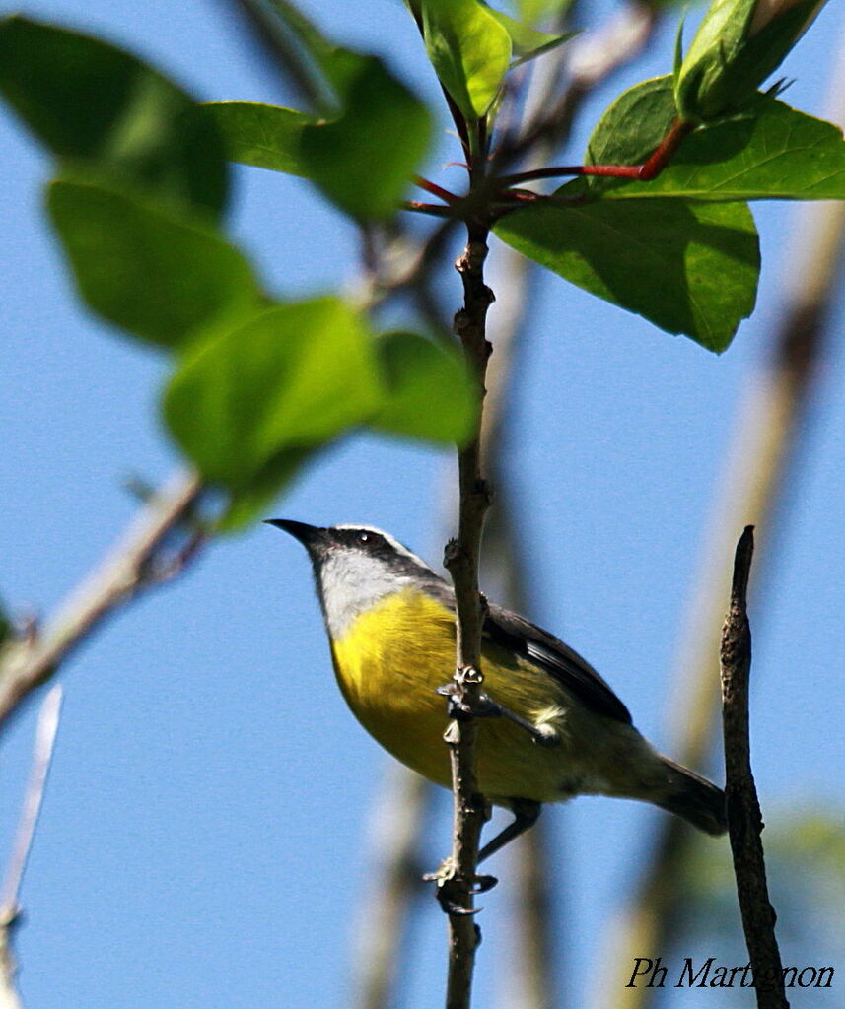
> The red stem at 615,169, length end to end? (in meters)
0.033
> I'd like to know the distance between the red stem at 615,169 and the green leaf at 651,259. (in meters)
0.019
